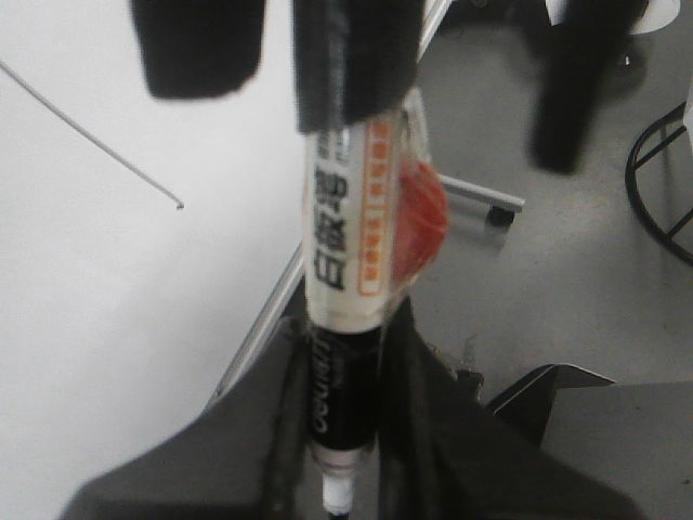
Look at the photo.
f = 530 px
Prompt: Give me the depth of the point at (612, 262). In centimetres, please.
Response: The point at (612, 262) sits about 119.2 cm away.

Prompt: What's the camera's distance to the point at (336, 488) in centimetres?
Response: Estimated at 12.0 cm.

Prompt: Estimate depth: the point at (114, 64). In centimetres, please.
Response: Roughly 31.1 cm.

